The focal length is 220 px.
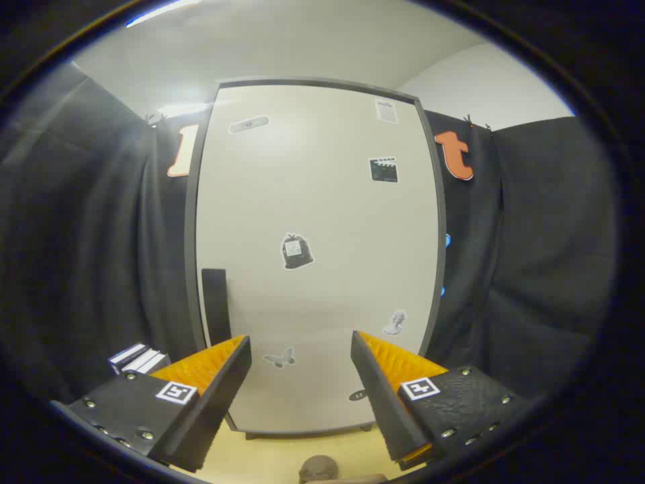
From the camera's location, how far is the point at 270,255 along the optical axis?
0.246m

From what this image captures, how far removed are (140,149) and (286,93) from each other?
86.7 centimetres

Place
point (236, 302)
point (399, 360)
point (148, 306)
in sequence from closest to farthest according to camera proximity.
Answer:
1. point (399, 360)
2. point (236, 302)
3. point (148, 306)

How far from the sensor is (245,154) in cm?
23.9

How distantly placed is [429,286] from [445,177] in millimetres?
664

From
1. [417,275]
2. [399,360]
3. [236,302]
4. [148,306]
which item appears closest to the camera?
[399,360]

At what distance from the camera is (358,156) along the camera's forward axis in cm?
26.2

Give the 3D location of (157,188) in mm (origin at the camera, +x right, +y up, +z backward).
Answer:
(-654, 259, -680)

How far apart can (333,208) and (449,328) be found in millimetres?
895

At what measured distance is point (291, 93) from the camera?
247 mm

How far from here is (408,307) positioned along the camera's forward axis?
279mm

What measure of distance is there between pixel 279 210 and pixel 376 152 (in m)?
0.157

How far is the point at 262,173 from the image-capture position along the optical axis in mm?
243

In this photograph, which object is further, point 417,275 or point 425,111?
point 425,111

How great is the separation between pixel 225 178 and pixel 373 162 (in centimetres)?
18.7

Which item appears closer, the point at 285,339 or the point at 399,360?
the point at 399,360

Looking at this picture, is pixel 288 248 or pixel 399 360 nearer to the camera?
pixel 399 360

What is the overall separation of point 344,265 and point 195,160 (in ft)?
0.799

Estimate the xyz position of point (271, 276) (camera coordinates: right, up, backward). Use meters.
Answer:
(-0.058, -0.046, -0.246)

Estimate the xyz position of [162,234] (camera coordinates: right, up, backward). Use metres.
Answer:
(-0.595, 0.037, -0.666)

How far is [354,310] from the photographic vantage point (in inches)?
10.41

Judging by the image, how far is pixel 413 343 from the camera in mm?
283

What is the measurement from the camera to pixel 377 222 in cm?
26.7
